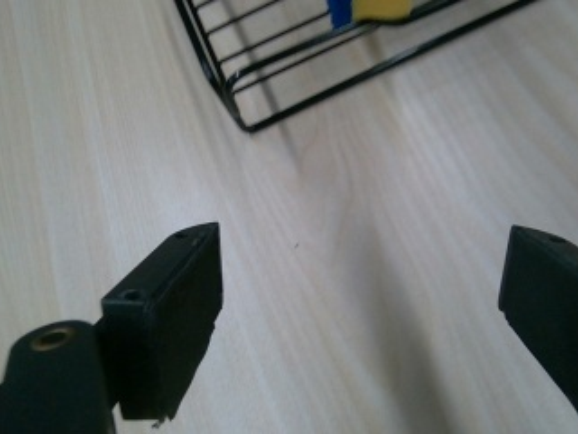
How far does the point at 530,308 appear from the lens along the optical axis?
82mm

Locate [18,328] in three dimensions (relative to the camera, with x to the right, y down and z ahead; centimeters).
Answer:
(-12.9, 5.3, 19.9)

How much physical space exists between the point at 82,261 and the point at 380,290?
146mm

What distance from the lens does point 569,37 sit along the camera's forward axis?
17.9 cm

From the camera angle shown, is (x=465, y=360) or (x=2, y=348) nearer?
(x=465, y=360)

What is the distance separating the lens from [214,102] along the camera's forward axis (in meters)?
0.214

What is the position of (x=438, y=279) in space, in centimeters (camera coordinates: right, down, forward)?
(6.4, 2.7, 16.3)

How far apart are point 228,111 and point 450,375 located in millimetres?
163

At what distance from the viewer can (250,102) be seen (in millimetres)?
208

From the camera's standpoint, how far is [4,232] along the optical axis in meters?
0.218

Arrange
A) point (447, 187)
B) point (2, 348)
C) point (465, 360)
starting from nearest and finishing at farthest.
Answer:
1. point (465, 360)
2. point (447, 187)
3. point (2, 348)

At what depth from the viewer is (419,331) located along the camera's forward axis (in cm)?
15.8

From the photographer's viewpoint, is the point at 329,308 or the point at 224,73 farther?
the point at 224,73

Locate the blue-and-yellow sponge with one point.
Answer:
(365, 9)

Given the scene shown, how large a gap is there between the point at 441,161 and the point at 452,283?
5.6 cm

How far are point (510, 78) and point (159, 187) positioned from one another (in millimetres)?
181

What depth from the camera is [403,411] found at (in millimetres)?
151

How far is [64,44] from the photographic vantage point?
0.250m
